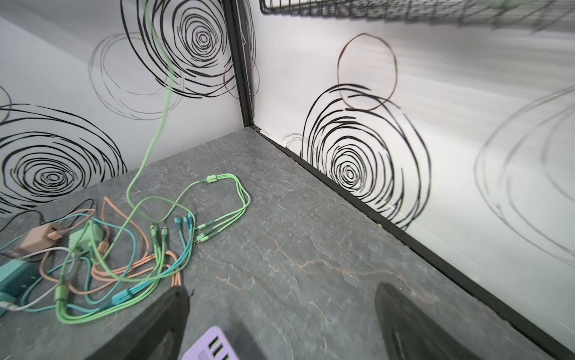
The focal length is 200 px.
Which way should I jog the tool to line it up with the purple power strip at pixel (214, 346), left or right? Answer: left
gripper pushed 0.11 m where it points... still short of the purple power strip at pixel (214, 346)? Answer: nope
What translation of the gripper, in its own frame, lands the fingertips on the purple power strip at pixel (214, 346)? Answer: left: 0.074 m, down: 0.176 m, forward: 0.064 m
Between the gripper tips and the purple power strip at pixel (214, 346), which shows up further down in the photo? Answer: the purple power strip at pixel (214, 346)
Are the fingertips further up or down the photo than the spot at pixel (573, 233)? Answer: down
